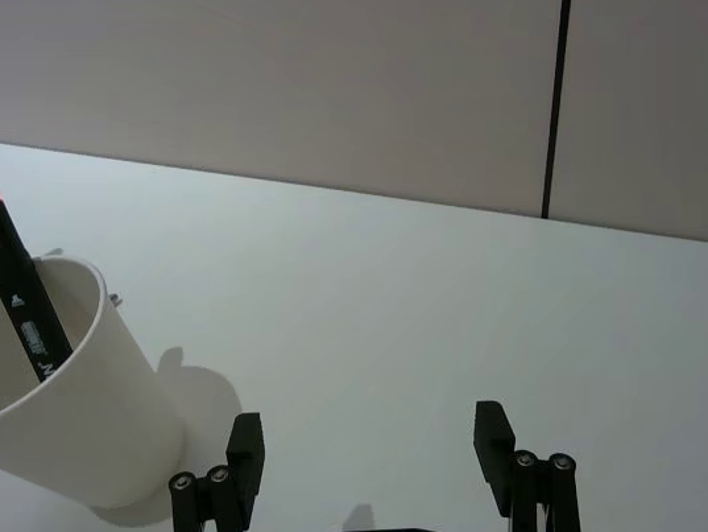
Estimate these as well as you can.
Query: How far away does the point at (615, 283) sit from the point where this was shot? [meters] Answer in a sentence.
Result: The depth of the point at (615, 283) is 0.31 m.
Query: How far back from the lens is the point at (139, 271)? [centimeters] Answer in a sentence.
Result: From the viewpoint of this photo, the point at (139, 271) is 41 cm away.
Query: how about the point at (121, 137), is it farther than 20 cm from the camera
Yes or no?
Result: Yes
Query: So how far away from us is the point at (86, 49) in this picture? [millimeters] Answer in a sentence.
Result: Seen from the camera, the point at (86, 49) lies at a depth of 430 mm.
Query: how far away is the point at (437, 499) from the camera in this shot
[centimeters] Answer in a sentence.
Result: The range from the camera to the point at (437, 499) is 26 cm.
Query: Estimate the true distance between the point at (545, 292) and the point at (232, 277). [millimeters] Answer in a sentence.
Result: A string stretched from the point at (545, 292) to the point at (232, 277) would measure 217 mm.
